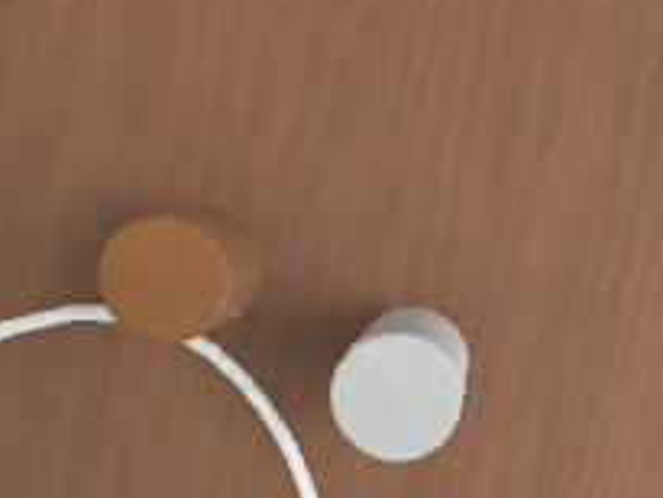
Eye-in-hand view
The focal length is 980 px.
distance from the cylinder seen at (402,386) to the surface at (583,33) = 106 mm
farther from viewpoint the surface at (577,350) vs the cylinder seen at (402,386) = the surface at (577,350)
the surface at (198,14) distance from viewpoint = 272 mm
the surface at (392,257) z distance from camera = 268 mm
